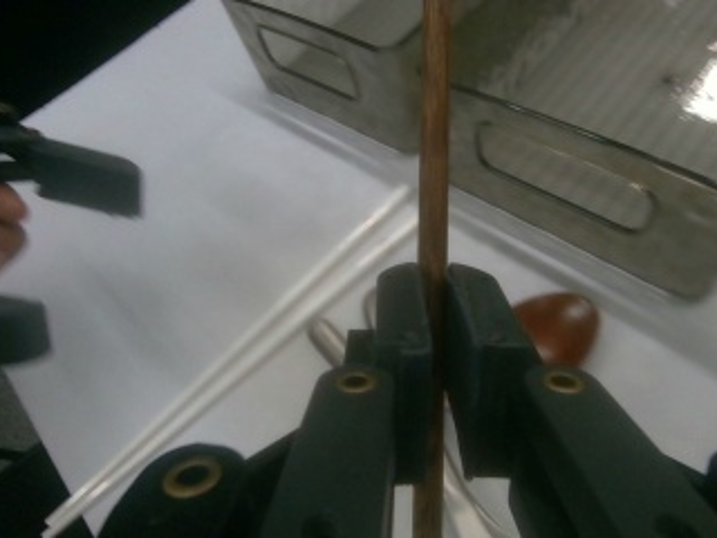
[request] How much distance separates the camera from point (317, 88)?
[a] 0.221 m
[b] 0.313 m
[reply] [b]
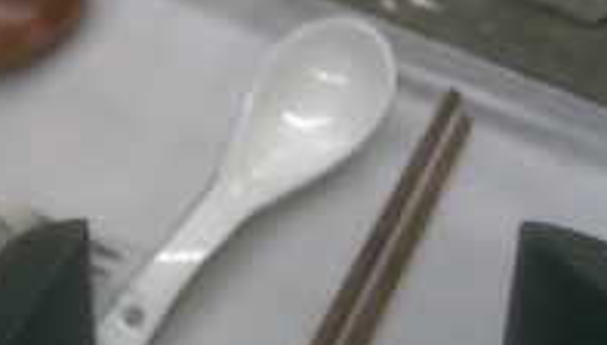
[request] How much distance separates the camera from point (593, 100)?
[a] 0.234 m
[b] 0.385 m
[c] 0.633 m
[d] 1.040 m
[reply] [a]
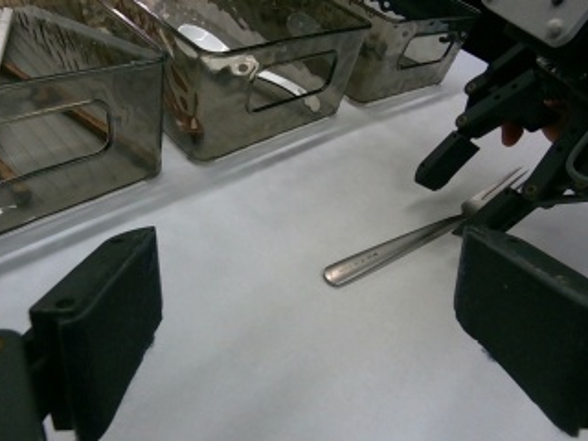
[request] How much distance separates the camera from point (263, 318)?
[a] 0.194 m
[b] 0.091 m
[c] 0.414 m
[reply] [a]
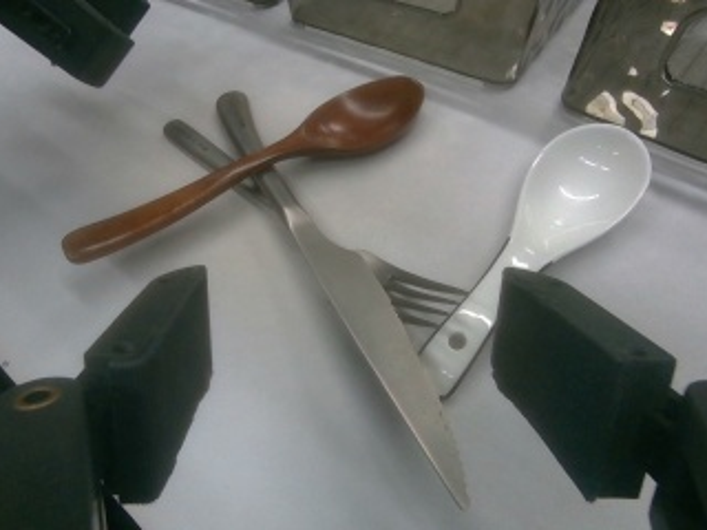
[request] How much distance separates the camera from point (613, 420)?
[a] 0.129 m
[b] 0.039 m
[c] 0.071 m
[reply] [c]
